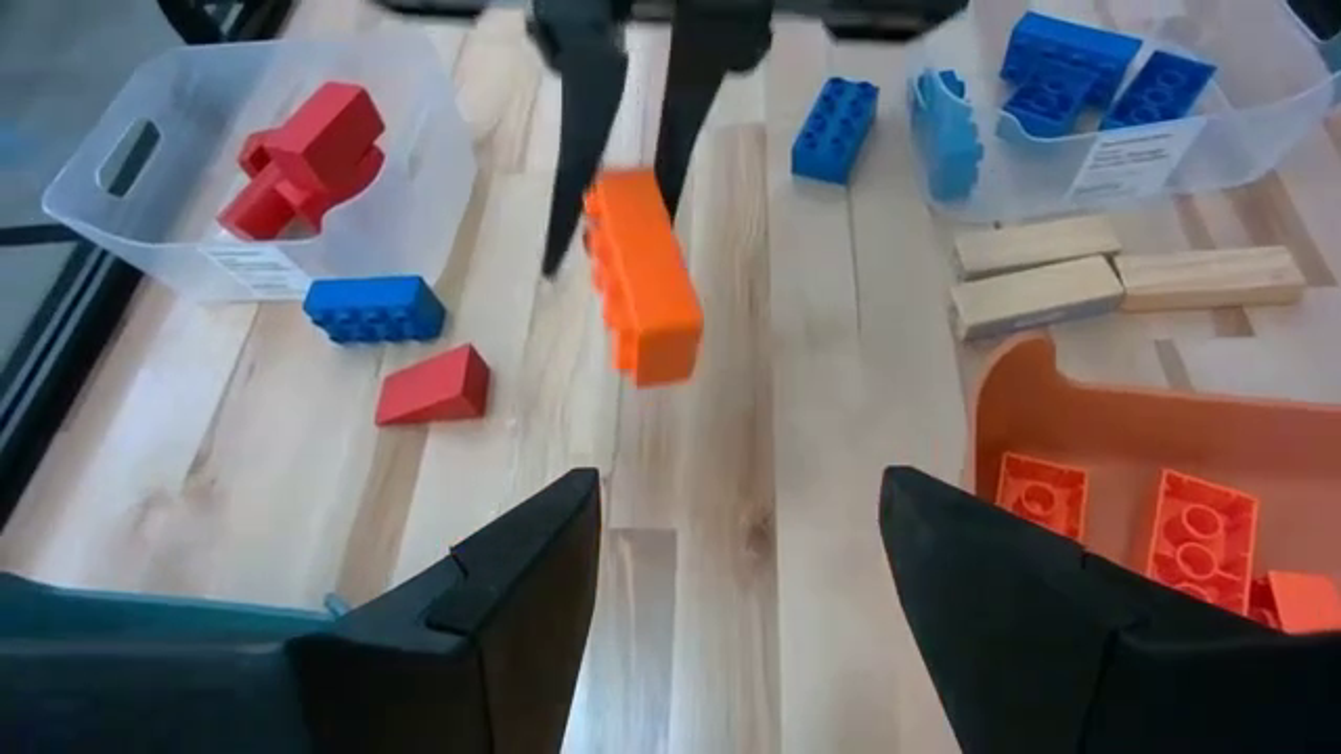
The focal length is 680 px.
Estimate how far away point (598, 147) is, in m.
0.218
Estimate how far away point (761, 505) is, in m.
0.303
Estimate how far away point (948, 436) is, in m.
0.307
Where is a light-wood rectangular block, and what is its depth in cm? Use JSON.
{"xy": [1226, 275], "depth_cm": 31.3}
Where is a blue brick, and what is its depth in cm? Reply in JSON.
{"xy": [826, 145], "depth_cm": 38.3}
